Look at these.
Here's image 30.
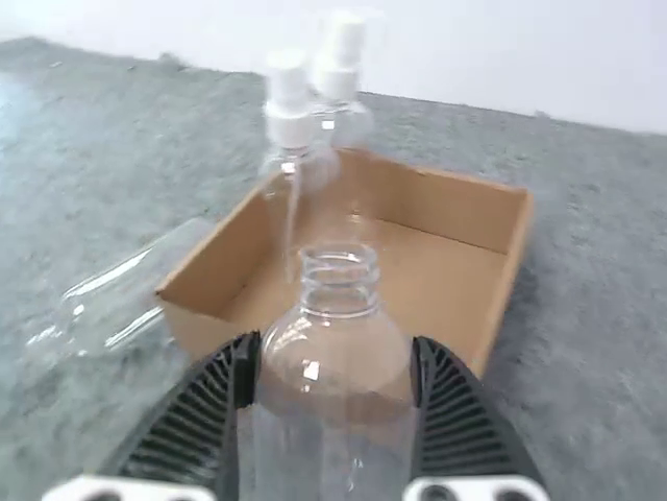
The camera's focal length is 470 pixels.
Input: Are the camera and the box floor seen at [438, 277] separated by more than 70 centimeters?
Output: nope
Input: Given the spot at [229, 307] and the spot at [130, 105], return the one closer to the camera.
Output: the spot at [229, 307]
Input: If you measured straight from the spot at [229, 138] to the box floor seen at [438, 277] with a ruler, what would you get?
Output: 24.3 centimeters
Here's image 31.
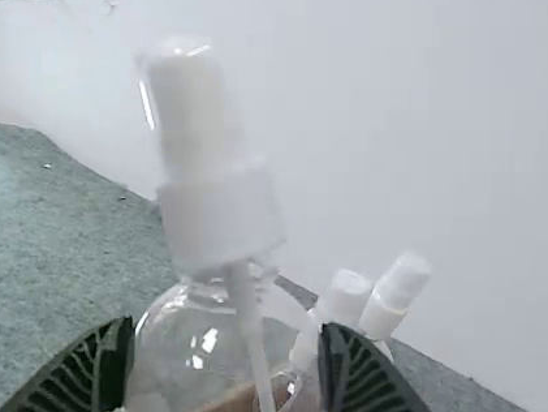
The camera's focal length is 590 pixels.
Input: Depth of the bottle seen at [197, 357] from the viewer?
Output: 10.6 centimeters
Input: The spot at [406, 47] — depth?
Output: 47.7 centimeters
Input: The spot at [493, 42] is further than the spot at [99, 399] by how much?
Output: 34.6 centimeters
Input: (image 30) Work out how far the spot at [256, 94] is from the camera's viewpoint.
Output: 49.2 centimeters
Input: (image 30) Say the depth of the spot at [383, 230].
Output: 33.0 centimeters
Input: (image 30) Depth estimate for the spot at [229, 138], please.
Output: 43.0 centimeters
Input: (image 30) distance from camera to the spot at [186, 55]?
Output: 54.4 centimeters
